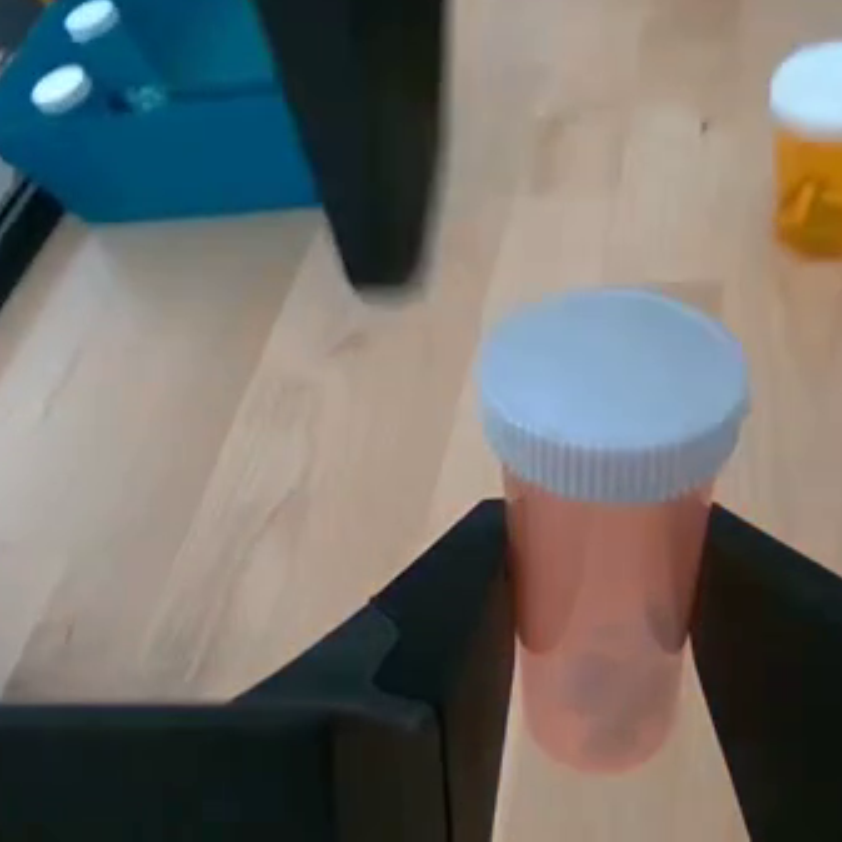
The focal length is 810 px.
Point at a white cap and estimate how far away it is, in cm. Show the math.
Position in the image: (615, 393)
Endpoints: (480, 394), (748, 394)
Size in the image = 748 - 480 = 268 px
True size ≈ 2.5 cm
Distance from the camera = focal length · true size / size in the image = 810 · 2.5 / 268 = 7.6 cm
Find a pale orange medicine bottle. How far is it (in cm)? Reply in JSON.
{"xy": [595, 598], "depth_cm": 8.7}
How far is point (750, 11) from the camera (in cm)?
40.2
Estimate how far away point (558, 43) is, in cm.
41.9
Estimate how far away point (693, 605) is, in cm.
9.8
